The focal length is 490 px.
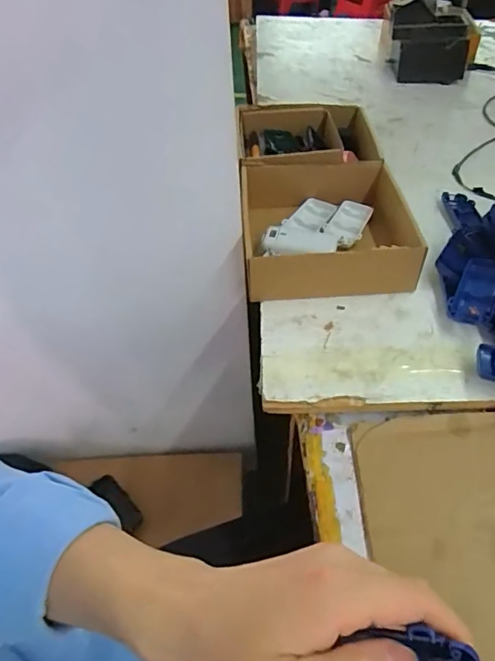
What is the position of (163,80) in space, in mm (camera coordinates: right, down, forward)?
(-70, -214, 410)

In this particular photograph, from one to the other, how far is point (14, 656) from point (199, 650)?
28.9 centimetres

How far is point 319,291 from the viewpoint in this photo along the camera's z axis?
0.571 m

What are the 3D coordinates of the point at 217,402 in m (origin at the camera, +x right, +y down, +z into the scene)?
(-0.045, 0.113, 0.809)

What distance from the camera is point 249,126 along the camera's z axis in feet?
2.541

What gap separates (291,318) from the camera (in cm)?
55.5

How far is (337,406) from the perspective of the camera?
48.6 centimetres

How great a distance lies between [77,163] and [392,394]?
39.6 centimetres

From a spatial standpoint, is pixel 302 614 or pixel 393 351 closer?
pixel 302 614

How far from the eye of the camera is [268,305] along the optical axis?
0.570 metres

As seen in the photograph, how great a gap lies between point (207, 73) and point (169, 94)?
41mm

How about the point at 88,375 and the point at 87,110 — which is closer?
the point at 87,110

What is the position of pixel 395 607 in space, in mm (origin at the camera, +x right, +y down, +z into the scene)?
(65, 118, 213)

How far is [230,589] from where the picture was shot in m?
0.244

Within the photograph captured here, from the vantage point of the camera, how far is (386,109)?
878mm

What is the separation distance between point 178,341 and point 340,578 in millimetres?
494

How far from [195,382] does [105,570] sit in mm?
495

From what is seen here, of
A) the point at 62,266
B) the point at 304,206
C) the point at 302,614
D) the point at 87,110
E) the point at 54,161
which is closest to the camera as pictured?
the point at 302,614

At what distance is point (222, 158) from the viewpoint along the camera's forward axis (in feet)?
1.542

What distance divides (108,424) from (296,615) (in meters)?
0.678

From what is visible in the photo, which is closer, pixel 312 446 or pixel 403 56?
pixel 312 446

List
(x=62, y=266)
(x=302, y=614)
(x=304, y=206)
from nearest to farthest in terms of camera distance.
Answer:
(x=302, y=614) → (x=62, y=266) → (x=304, y=206)

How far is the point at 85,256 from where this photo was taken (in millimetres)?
583
